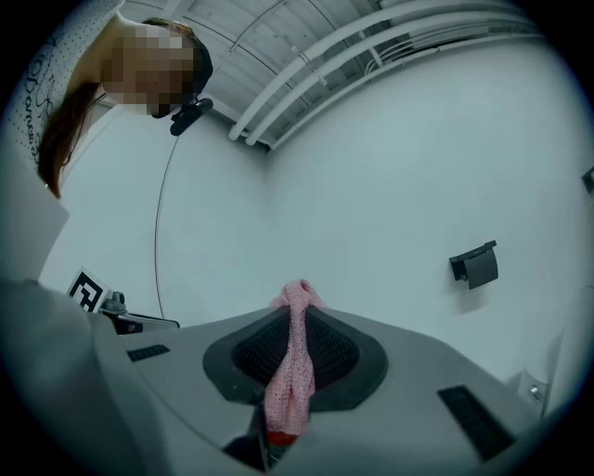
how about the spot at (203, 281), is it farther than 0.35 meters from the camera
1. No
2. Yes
2

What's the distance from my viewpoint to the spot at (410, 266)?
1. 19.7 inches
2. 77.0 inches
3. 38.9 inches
1

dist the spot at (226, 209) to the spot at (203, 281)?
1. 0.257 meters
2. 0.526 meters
2

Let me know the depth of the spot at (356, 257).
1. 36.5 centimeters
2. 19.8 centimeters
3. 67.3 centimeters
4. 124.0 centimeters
3

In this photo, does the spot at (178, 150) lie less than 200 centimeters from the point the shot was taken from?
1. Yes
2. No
1

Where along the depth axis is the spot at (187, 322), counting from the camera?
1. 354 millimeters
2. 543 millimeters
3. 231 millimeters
2

